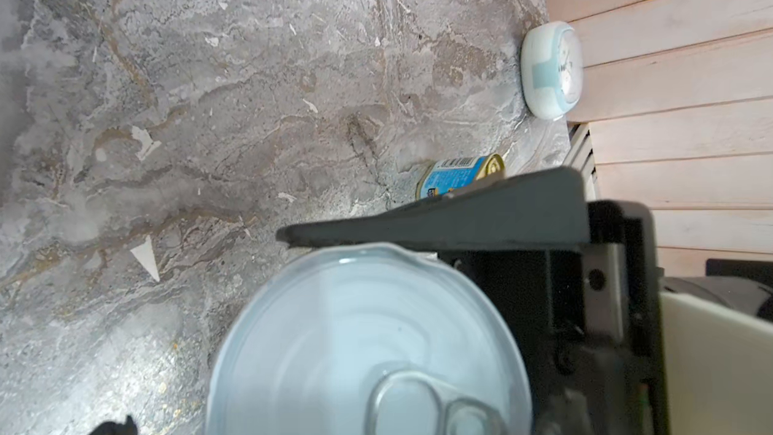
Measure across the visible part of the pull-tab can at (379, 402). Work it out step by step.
Physical span ≈ 7.5 cm
Edges: (207, 402), (531, 402)
Span in the image = 531 − 207 = 324 px
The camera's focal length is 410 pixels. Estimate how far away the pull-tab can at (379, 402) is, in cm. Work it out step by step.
Depth = focal length × physical span ÷ span in the image = 410 × 7.5 ÷ 324 = 9.5 cm
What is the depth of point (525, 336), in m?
0.126
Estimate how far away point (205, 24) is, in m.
0.206
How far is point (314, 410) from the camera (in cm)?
9.4
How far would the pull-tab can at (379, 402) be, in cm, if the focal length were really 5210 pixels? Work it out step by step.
Depth = focal length × physical span ÷ span in the image = 5210 × 7.5 ÷ 324 = 120.6 cm
